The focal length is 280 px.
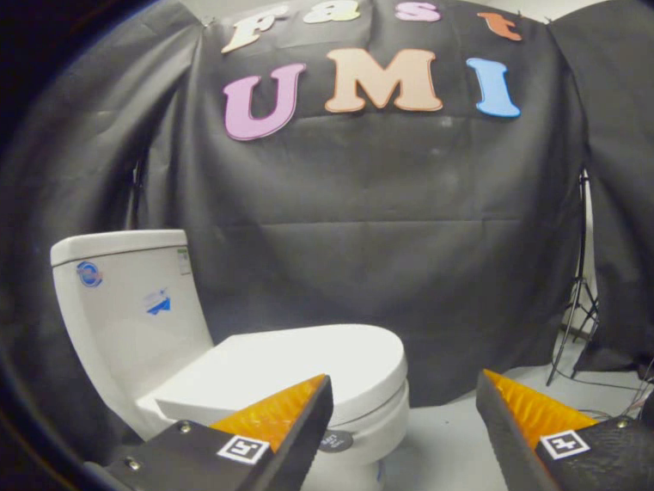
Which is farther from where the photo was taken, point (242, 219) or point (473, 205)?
point (242, 219)

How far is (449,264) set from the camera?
0.73 meters

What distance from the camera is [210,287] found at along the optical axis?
924 millimetres

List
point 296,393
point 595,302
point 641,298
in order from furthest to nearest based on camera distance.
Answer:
point 595,302, point 641,298, point 296,393

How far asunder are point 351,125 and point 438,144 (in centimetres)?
27.4

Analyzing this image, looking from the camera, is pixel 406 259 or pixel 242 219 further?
pixel 242 219

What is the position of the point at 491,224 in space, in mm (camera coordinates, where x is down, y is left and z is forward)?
(-81, -463, 708)

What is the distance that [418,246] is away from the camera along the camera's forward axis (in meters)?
0.76

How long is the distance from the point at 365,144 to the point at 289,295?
568mm

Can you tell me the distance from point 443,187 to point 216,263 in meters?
0.77

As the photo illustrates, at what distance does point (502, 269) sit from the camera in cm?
70.8

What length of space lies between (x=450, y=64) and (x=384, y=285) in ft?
2.96

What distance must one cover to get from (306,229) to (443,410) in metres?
0.82

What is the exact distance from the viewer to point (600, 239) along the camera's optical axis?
63.1 cm

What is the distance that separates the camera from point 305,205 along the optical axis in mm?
837

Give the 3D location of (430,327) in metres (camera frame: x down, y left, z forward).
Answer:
(0.283, -0.305, 0.771)

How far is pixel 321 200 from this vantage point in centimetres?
82.6

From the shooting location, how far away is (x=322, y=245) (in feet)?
2.70

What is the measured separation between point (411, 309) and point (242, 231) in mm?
593

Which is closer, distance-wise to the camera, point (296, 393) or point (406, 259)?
point (296, 393)

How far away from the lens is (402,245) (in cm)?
77.5

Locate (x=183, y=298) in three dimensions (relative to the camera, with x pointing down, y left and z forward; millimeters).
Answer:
(122, 333, 570)

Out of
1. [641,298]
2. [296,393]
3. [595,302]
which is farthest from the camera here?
[595,302]
